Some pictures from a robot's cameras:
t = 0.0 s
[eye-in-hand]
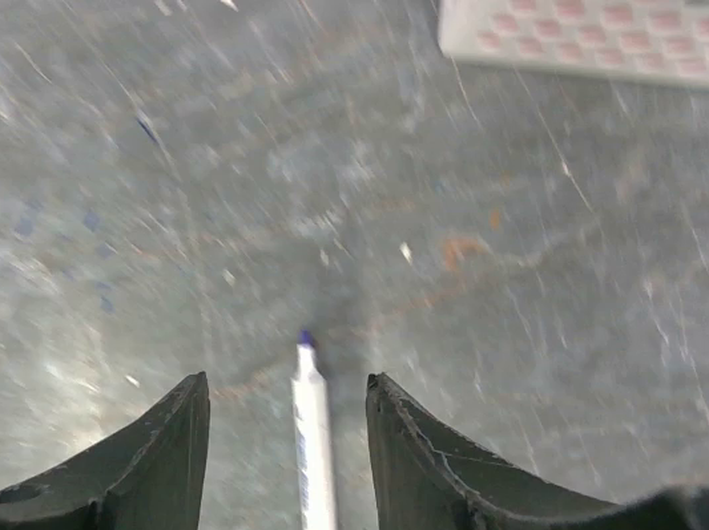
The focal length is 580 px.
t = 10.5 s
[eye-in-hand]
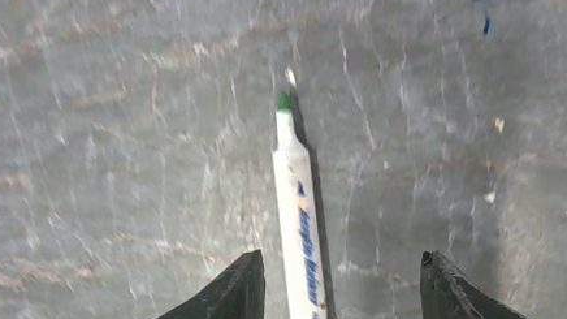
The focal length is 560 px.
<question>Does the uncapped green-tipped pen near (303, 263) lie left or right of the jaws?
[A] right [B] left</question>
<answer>B</answer>
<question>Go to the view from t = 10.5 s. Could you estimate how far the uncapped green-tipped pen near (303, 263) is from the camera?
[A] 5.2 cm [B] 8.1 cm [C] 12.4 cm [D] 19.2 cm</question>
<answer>D</answer>
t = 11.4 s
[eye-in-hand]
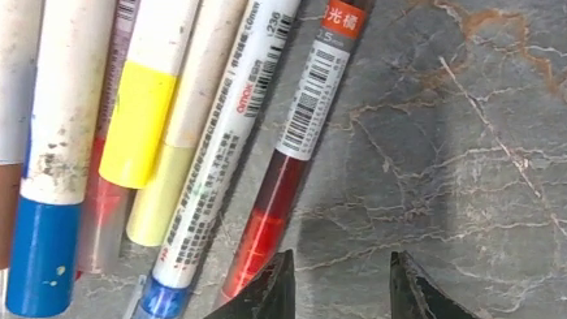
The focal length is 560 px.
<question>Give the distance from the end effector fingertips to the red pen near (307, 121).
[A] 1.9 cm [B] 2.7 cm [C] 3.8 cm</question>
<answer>C</answer>
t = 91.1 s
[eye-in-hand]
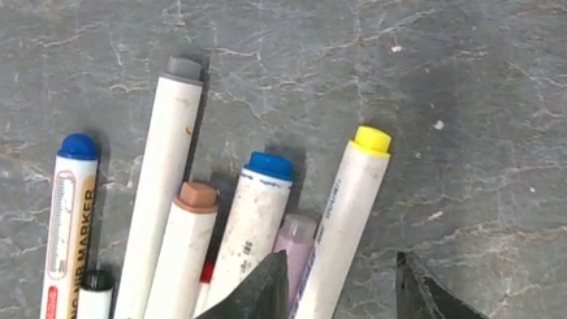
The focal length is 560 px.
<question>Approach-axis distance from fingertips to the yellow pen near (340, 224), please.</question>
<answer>1.8 cm</answer>
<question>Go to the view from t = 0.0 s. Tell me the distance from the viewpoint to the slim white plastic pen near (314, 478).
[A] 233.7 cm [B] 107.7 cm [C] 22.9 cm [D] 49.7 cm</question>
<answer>C</answer>
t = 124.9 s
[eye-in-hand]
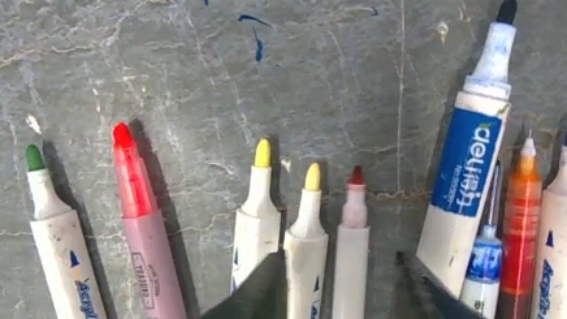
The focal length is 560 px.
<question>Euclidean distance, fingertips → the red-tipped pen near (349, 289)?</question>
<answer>1.9 cm</answer>
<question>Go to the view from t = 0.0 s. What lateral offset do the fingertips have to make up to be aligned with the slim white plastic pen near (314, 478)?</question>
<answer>right: 1.0 cm</answer>
